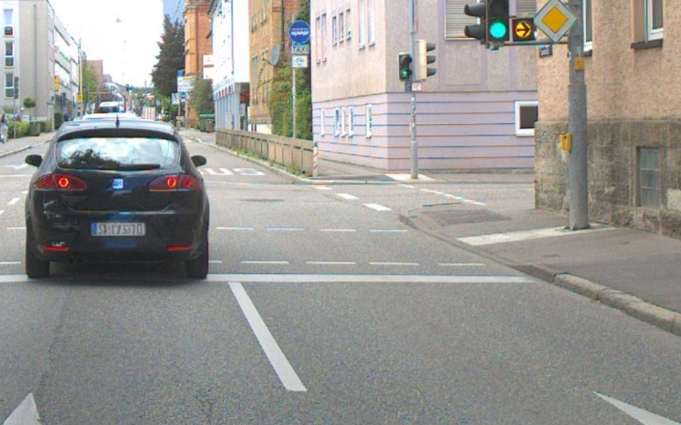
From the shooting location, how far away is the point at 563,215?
743 inches

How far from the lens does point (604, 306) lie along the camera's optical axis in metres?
11.4

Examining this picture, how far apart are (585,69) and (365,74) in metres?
17.0

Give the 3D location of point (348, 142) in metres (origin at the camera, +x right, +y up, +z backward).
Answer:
(0.23, 1.85, -38.02)

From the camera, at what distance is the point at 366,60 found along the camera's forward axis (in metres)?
34.9

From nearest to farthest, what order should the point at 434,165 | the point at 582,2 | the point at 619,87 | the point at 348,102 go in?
the point at 619,87
the point at 582,2
the point at 434,165
the point at 348,102

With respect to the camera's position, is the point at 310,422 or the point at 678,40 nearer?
the point at 310,422

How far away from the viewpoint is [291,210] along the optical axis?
21376 millimetres

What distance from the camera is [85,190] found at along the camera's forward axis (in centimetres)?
1177

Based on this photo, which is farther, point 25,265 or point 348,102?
point 348,102

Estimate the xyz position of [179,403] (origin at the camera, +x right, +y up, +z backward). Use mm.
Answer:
(-878, -993, -7422)

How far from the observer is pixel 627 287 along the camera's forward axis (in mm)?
11760

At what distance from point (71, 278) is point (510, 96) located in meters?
21.3

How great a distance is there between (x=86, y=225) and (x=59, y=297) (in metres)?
0.74

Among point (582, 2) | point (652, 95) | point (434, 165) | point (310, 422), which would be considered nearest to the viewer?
point (310, 422)

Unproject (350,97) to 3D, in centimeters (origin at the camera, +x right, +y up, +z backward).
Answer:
(27, 302, -3764)

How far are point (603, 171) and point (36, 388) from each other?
1130 centimetres

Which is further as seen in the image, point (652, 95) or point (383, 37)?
point (383, 37)

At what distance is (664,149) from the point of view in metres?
15.8

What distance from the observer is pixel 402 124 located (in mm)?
32199

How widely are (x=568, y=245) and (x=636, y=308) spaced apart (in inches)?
175

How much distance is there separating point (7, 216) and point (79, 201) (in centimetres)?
871

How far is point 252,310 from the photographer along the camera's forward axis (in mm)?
10804
